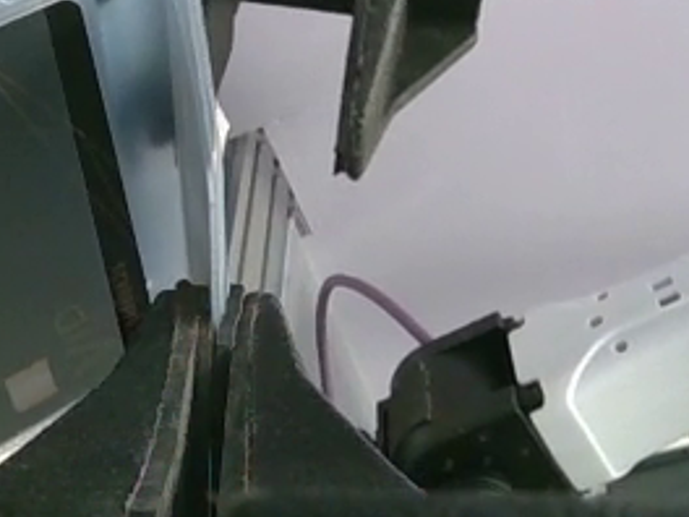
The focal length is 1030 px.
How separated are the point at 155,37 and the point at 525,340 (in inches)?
11.91

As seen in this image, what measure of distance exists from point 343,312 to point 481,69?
0.218 metres

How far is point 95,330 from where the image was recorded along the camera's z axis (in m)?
0.183

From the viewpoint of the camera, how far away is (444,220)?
0.747 metres

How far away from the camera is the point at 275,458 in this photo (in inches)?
3.33

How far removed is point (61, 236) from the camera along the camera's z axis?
17.1cm

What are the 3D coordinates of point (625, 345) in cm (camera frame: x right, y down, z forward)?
(10.8, 3.3, 40.7)

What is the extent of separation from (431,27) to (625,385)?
219 mm

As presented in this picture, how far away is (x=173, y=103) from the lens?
0.525 feet

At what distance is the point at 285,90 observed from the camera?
686mm

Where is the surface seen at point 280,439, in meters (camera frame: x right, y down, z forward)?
(-0.006, 0.015, 0.089)

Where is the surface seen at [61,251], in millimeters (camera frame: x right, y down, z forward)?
(-48, -1, 172)

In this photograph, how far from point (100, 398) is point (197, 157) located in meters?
0.065

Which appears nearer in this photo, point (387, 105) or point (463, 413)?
point (387, 105)

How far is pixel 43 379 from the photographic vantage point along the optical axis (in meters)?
0.182

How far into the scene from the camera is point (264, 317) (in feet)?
0.416

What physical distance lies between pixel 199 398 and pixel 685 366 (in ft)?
1.087

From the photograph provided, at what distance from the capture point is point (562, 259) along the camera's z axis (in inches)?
30.18

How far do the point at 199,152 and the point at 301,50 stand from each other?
1.726 feet
